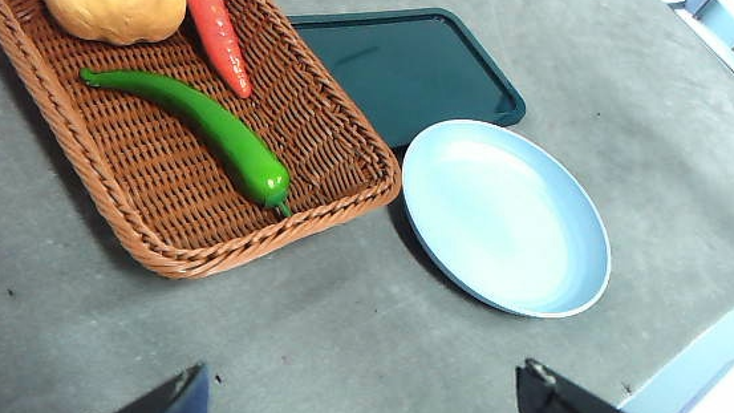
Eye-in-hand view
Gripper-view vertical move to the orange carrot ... up
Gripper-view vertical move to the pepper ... up
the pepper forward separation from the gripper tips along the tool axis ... 29.8 cm
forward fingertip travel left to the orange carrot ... 36.9 cm
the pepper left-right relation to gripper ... left
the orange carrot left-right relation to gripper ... left
